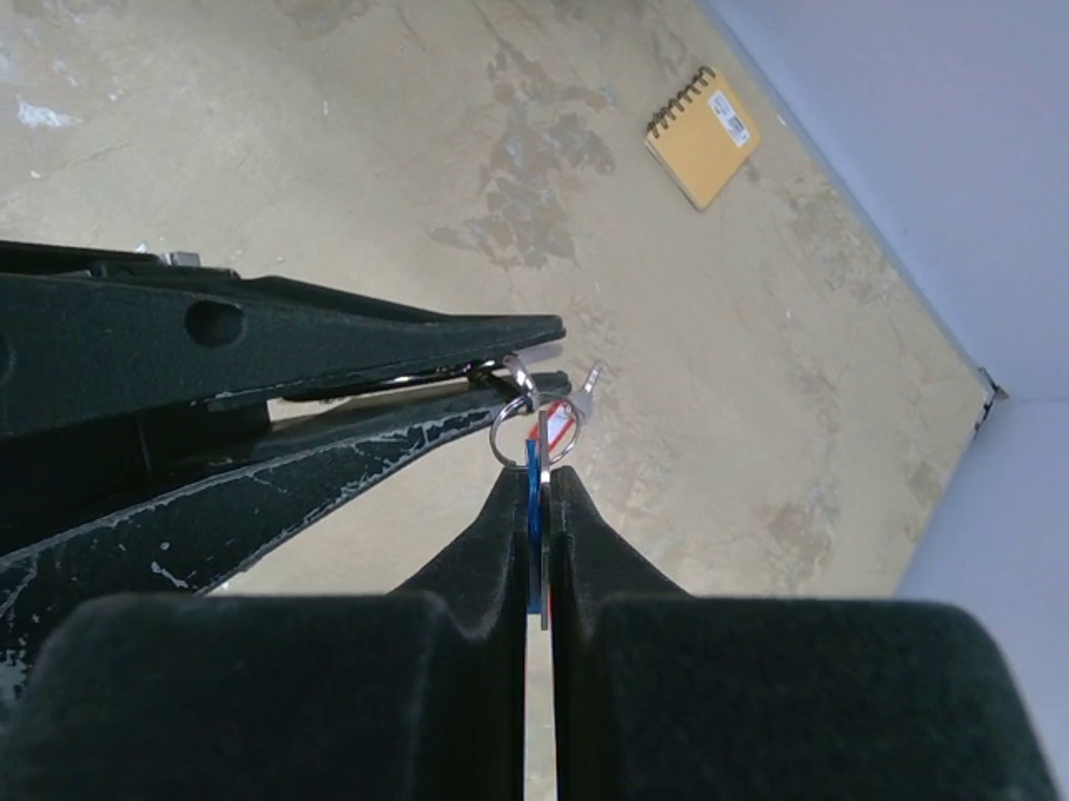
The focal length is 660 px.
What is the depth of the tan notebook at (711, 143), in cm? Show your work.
Physical span ≈ 8.5 cm
Edges: (669, 103), (738, 169)
Span in pixels = √((738 - 669)² + (169 - 103)²) = 95 px
Distance = focal length × physical span / span in pixels = 660 × 8.5 / 95 = 59.1 cm
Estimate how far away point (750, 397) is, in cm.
59.5
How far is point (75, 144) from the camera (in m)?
0.38
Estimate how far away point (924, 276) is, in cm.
70.0
